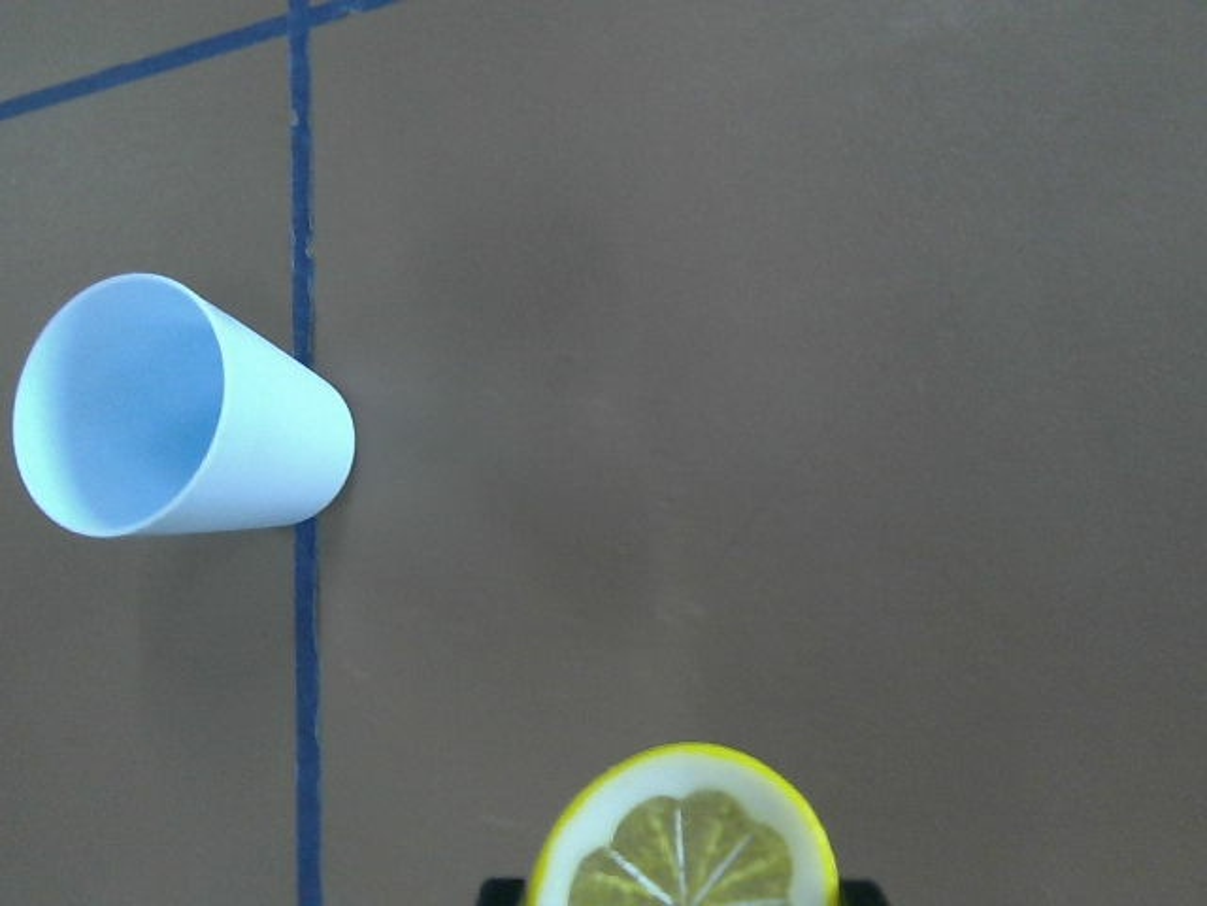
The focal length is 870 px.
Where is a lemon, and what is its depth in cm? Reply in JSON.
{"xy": [689, 825], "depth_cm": 15.0}
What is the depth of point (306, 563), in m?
0.319
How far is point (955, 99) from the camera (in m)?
0.284
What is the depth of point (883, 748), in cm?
25.8
